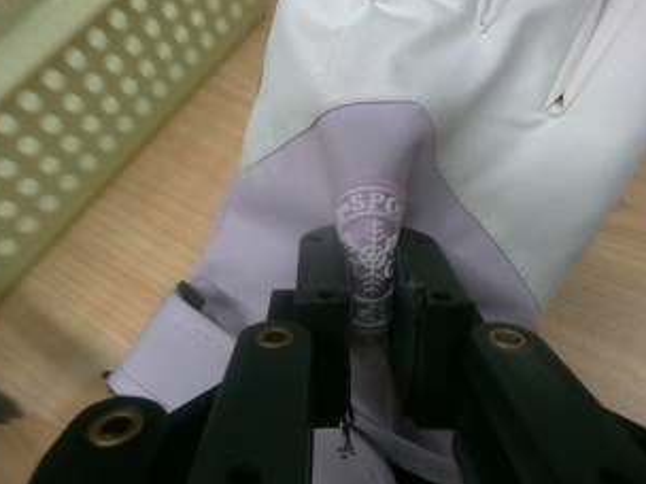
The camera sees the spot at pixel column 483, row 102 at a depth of 4 in.
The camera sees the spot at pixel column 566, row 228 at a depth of 5 in.
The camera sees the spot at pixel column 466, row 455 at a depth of 3 in.
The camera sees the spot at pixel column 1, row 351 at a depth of 9 in.
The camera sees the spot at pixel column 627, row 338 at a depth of 7 in.
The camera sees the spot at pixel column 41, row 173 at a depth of 9 in.
